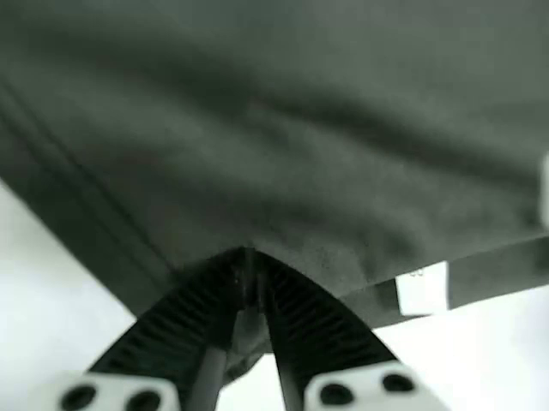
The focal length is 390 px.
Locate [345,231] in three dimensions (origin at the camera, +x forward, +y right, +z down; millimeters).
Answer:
(132, 24, 9)

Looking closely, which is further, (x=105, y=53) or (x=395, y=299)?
(x=395, y=299)

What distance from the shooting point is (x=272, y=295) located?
0.107 meters

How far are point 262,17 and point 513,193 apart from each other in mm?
98

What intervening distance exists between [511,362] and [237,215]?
0.146m

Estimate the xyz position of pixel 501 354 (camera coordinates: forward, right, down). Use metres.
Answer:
(0.172, 0.101, 0.066)

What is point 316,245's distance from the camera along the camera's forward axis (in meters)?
0.133

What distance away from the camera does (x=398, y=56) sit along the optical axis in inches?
4.38

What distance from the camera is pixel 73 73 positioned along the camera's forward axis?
0.106 meters

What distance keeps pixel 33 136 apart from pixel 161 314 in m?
0.064

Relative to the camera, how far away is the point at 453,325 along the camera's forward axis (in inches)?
6.32

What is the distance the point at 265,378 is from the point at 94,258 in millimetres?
91

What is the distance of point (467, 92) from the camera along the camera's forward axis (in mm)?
117

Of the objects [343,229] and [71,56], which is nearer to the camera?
[71,56]

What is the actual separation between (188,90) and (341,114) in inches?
1.78

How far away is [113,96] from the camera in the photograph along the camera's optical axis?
0.358 ft

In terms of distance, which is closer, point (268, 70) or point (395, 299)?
point (268, 70)

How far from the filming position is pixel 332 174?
0.124 m

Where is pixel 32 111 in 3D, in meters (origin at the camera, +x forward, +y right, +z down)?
(0.108, -0.068, -0.026)

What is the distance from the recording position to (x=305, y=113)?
115 mm

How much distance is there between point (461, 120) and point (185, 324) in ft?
0.327
